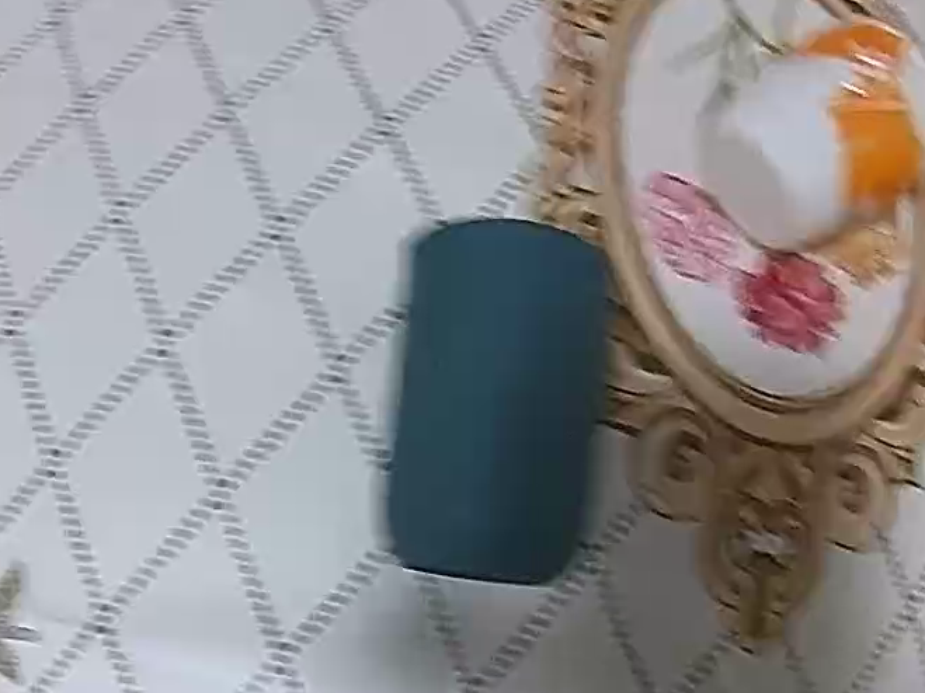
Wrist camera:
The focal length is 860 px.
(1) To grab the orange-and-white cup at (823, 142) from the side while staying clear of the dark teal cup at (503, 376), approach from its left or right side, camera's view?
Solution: right
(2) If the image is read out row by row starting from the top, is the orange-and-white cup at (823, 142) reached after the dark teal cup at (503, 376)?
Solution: no
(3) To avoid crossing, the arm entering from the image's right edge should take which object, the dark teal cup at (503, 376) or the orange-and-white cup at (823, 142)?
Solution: the orange-and-white cup
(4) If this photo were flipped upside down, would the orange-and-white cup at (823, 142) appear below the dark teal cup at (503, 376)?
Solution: yes
